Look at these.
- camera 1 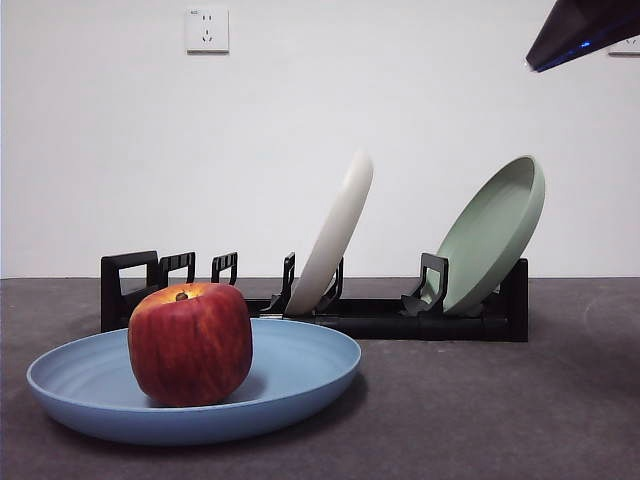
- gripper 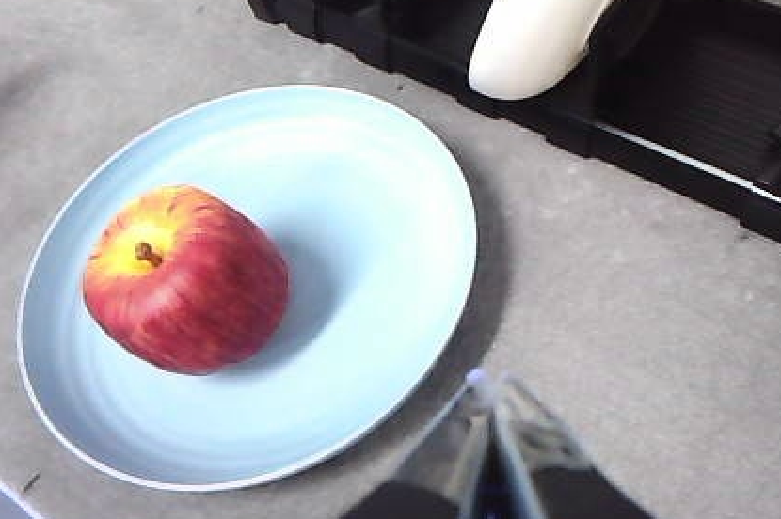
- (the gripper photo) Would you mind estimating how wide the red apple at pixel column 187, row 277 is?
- 7.6 cm
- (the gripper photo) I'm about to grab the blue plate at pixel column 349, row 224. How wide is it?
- 19.7 cm
